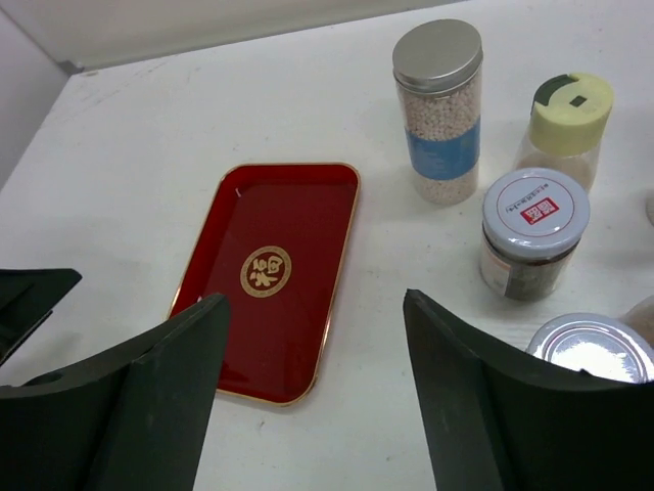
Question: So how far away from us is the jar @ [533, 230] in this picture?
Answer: approximately 245 mm

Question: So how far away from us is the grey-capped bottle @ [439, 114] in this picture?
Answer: approximately 278 mm

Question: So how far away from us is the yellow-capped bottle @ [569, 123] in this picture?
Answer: approximately 256 mm

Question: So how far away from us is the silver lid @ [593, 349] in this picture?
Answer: approximately 208 mm

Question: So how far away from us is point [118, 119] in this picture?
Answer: approximately 620 mm

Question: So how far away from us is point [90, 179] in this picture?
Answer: approximately 571 mm

